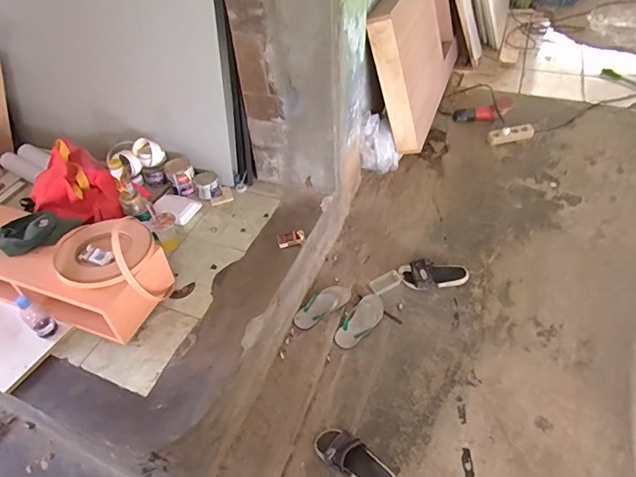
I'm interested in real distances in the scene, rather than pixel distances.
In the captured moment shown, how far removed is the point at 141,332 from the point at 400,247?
1.09 metres

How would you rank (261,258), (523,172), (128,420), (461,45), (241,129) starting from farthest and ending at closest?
1. (461,45)
2. (523,172)
3. (241,129)
4. (261,258)
5. (128,420)

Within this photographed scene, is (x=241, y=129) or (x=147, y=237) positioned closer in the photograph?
(x=147, y=237)

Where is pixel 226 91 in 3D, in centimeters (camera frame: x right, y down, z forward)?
(-34.9, -56.0, 158.3)

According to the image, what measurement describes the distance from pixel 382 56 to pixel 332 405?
132.6 cm

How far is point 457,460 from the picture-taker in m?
1.30

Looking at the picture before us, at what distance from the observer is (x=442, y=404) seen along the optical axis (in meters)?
1.43

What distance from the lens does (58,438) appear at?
127.1 centimetres

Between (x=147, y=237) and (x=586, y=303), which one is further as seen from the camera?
(x=586, y=303)

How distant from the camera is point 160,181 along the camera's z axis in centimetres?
169.7

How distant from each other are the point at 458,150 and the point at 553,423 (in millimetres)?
1285

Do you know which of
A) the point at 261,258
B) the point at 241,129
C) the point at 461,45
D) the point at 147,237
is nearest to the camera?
the point at 147,237

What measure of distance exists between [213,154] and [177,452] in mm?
1574

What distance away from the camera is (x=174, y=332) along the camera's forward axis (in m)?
1.24

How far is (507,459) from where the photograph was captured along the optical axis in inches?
51.65

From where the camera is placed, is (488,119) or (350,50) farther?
(488,119)

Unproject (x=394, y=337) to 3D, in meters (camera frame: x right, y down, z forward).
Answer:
(0.283, 0.367, 1.592)

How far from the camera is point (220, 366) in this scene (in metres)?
1.16

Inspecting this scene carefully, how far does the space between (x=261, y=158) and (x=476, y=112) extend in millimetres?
1231

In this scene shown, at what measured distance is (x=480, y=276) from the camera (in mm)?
1714

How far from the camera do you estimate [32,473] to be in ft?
3.91

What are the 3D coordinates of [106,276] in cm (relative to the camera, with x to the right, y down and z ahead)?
(-60.2, 10.9, 116.2)

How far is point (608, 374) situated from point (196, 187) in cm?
160.8
